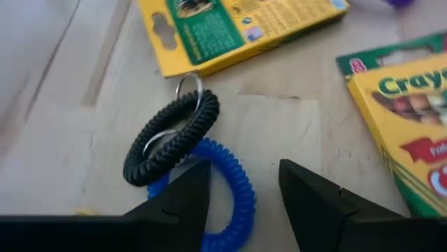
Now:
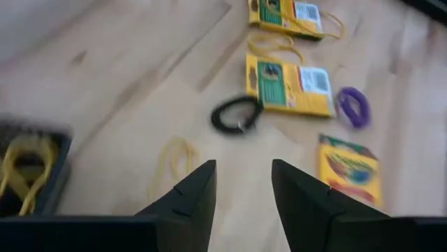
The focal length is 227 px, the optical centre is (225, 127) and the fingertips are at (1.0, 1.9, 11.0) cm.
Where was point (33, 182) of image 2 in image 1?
out of view
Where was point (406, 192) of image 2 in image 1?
out of view
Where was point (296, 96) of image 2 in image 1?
[256, 15]
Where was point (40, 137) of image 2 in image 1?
out of view
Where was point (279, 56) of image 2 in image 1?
out of view
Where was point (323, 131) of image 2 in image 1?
[340, 49]
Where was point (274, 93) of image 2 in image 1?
[213, 34]
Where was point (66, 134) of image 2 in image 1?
out of view
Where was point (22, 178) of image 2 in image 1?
out of view
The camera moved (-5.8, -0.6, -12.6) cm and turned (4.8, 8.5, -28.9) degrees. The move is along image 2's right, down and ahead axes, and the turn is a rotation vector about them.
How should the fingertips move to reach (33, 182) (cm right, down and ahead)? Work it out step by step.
Match in image 1: out of view, so can't triangulate
Depth by eye ~ 15.9 cm
Right of the camera ~ -13.7 cm
Down from the camera ~ 3.9 cm
From the fingertips = (right, down, depth) - fingertips = (-13.7, 3.9, 15.9) - (1.0, 1.9, 11.0) = (-14.7, 2.0, 4.9) cm
Between the fingers? no
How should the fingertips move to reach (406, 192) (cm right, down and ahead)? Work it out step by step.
Match in image 1: out of view, so can't triangulate
Depth by eye ~ 26.1 cm
Right of the camera ~ 21.1 cm
Down from the camera ~ 7.5 cm
From the fingertips = (right, down, depth) - fingertips = (21.1, 7.5, 26.1) - (1.0, 1.9, 11.0) = (20.1, 5.6, 15.1) cm
Between the fingers? no
